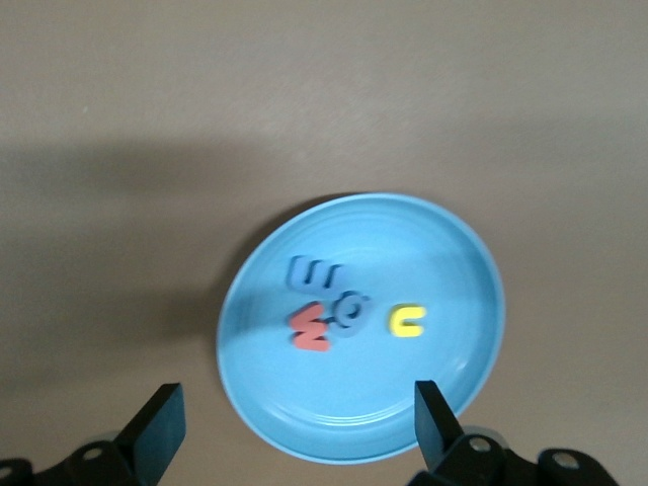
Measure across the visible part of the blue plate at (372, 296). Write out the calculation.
True span ~ 19.7 cm
Edges: (239, 412), (481, 241)
Span in the image = sqrt((481 - 239)**2 + (412 - 241)**2) = 296 px
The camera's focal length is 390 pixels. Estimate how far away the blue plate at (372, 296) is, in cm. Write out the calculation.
Distance from the camera = focal length * true span / span in the image = 390 * 19.7 / 296 = 26.0 cm
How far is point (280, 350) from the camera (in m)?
0.273
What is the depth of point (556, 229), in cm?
29.9
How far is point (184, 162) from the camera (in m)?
0.239
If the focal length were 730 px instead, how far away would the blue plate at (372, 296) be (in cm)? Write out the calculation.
Distance from the camera = focal length * true span / span in the image = 730 * 19.7 / 296 = 48.6 cm
